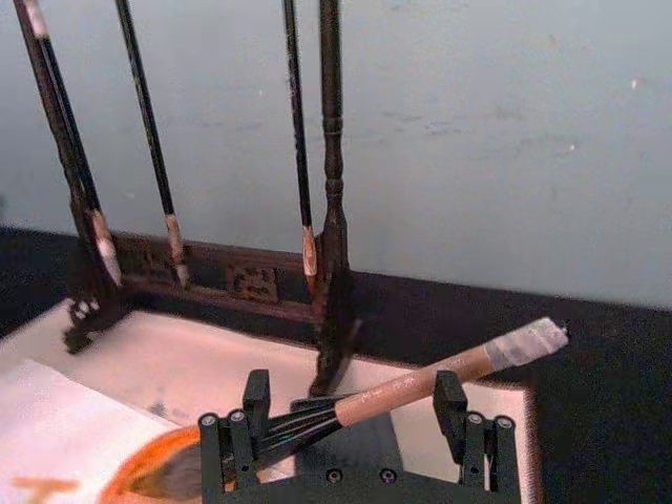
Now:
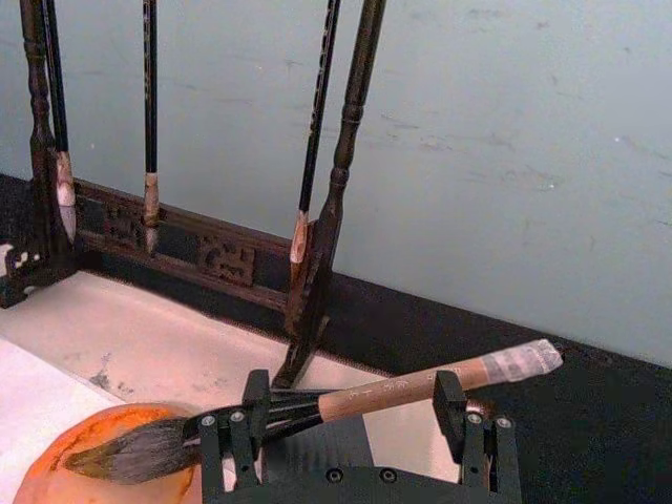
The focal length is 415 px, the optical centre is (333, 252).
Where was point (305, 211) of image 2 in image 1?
[308, 225]
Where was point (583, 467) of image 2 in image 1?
[648, 441]
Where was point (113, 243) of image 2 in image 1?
[154, 283]
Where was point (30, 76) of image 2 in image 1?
[60, 152]
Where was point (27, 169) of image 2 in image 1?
hidden
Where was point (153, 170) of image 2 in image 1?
[171, 212]
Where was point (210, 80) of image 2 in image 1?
[219, 114]
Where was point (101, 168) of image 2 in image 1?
[143, 214]
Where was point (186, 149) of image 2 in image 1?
[211, 182]
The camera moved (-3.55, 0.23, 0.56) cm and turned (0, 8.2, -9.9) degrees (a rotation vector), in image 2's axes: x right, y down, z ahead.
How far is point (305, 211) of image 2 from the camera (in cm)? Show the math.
In image 1: (308, 225)
Lens distortion: small
With the camera's turn undone = (308, 225) rotated by (0, -8.2, 9.9) degrees = (253, 215)
Parallax in x = 253 - 305 = -52 px
Pixels from centre = 253 - 333 = -80 px
Depth = (focal length * move right - pixels from centre * move ahead) / parallax = (415 * (-3.55) - (-80) * 0.56) / (-52) = (-1473.25 - (-44.8)) / (-52) = -1428.45 / (-52) = 27.5 cm
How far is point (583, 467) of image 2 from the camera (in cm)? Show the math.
In image 1: (648, 441)
Lens distortion: small
With the camera's turn undone = (648, 441) rotated by (0, -8.2, 9.9) degrees = (531, 467)
Parallax in x = 531 - 583 = -52 px
Pixels from centre = 531 - 333 = 198 px
Depth = (focal length * move right - pixels from centre * move ahead) / parallax = (415 * (-3.55) - 198 * 0.56) / (-52) = (-1473.25 - 110.88) / (-52) = -1584.13 / (-52) = 30.5 cm
